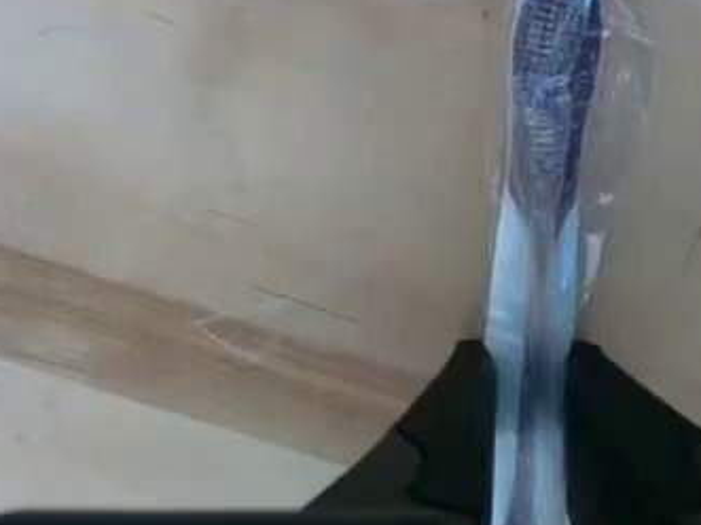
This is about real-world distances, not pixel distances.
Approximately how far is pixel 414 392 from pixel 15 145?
72mm

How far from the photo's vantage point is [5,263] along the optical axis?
0.118 m

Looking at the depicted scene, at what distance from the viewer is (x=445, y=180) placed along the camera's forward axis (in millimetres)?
102

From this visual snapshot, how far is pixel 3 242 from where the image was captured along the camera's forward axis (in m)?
0.117

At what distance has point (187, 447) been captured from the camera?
0.121m

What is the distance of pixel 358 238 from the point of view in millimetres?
107

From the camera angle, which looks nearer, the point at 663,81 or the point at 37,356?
the point at 663,81

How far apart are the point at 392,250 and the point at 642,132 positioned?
4.1 cm

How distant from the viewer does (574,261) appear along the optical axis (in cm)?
9.9

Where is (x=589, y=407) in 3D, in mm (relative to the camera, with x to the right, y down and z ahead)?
(28, 17, 78)

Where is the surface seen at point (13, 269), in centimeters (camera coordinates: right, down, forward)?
(-5.2, 0.1, 11.8)

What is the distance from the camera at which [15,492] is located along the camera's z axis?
0.422ft

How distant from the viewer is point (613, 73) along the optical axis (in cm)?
9.3

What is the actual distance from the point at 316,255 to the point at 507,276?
1.16 inches

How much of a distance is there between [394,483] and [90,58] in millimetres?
79

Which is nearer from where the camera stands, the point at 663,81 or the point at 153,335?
the point at 663,81
